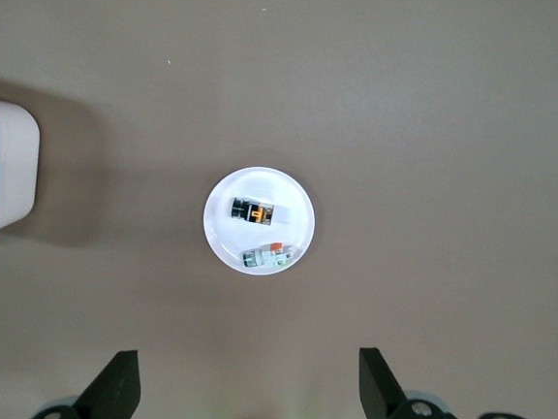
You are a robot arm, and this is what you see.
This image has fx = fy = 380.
[INFO] the orange switch at (253, 213) distance to camera: 24.8 inches.
[INFO] pixel (287, 38)–the plate at (218, 233) distance: 13.0 inches.
[INFO] pixel (519, 14) → the orange switch at (253, 213) length: 19.8 inches.
